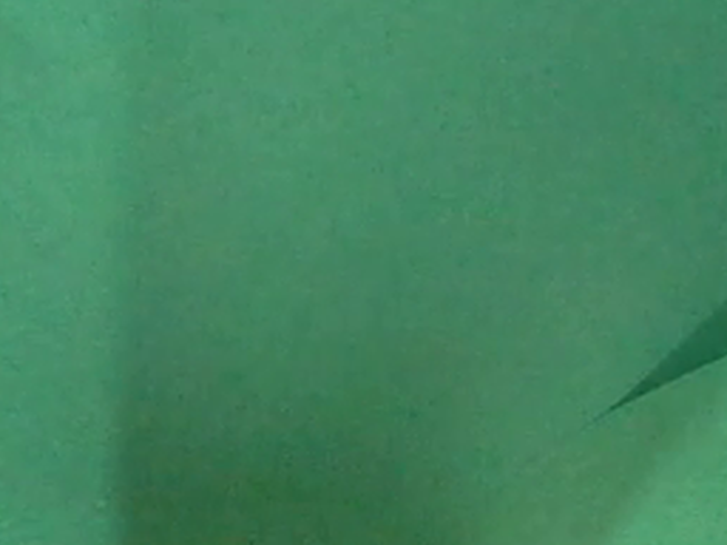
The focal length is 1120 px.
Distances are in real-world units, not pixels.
need distance the spot at (566, 449) to the spot at (634, 43)
Round it.
0.03 m
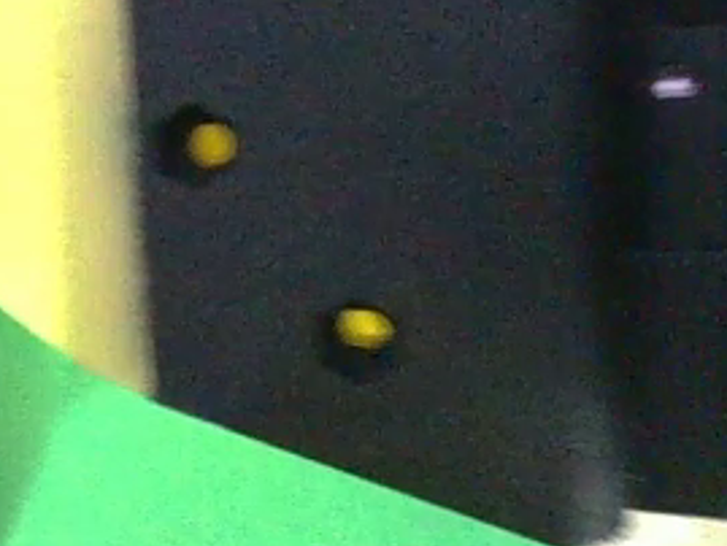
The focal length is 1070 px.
need distance the spot at (417, 117) to the spot at (698, 493)
Round it.
0.03 m
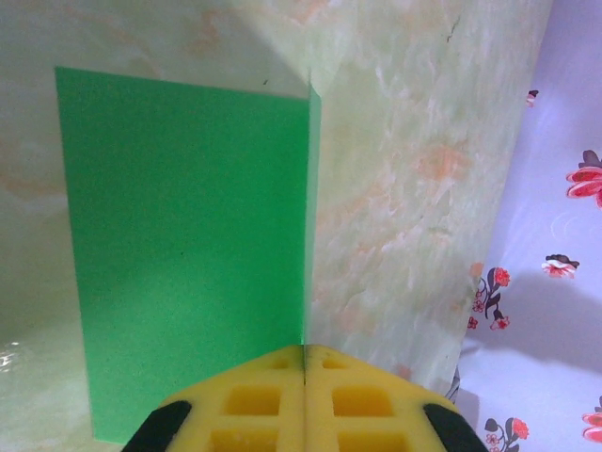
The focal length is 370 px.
need distance the spot at (554, 409) to the spot at (224, 300)
Round it.
0.66 m
